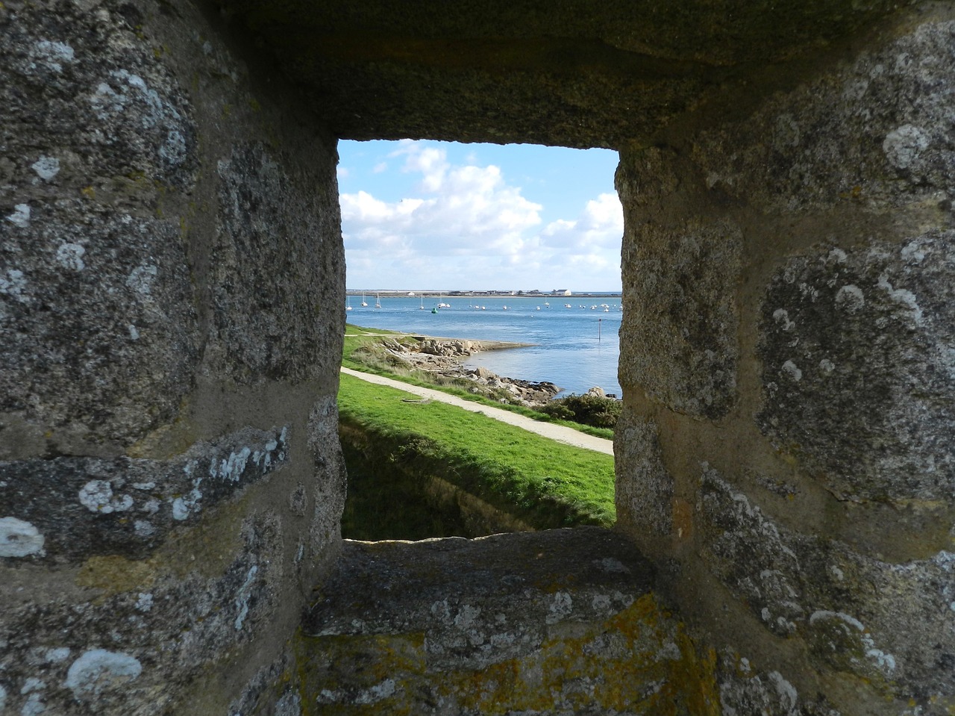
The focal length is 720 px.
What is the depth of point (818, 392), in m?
0.93
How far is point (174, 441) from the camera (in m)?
0.87
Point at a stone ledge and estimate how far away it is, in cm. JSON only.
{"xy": [494, 628], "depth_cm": 102.0}
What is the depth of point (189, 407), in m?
0.88
